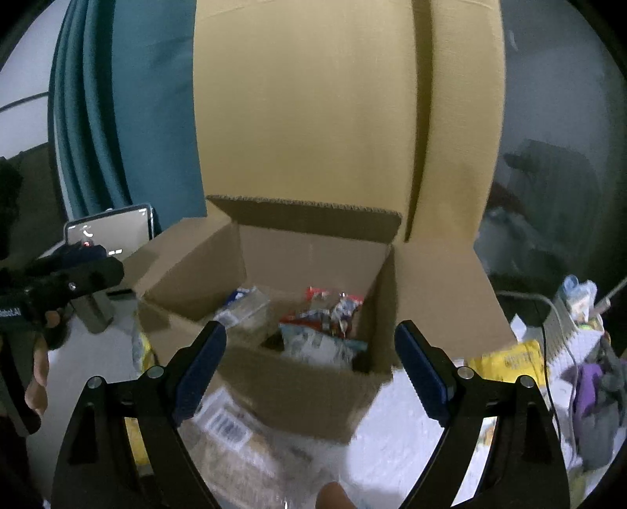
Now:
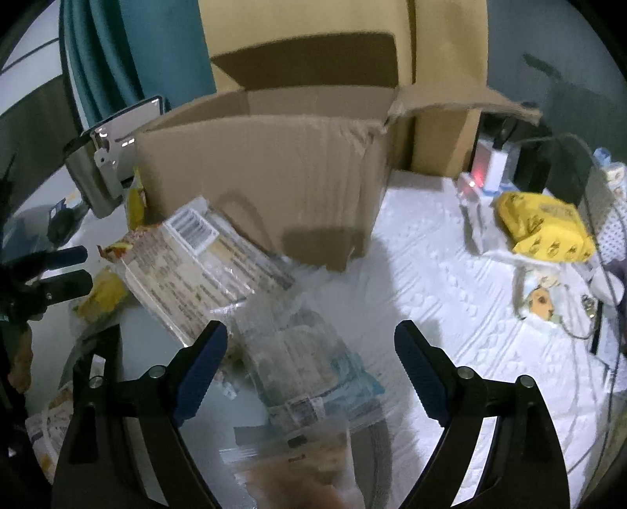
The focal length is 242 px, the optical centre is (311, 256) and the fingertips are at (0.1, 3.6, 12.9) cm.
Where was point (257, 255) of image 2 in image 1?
[284, 444]
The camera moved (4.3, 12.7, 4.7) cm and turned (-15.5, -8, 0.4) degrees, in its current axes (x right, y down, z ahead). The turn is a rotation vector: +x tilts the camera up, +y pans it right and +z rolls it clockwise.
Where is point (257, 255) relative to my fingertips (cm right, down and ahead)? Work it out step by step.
Match in image 1: (284, 444)
Lens distortion: too large to triangulate
Depth by eye ≈ 17.8 cm
Right of the camera = (x - centre x) × depth / focal length = (257 - 311) × 17.8 / 242 = -4.0 cm
Down from the camera = (y - centre y) × depth / focal length = (255 - 256) × 17.8 / 242 = -0.1 cm
From the fingertips = (right, down, depth) - fingertips = (-4.0, -0.1, 17.8) - (0.1, 3.6, 12.9) = (-4.1, -3.7, 4.9) cm
Is that point where the fingertips would close? no
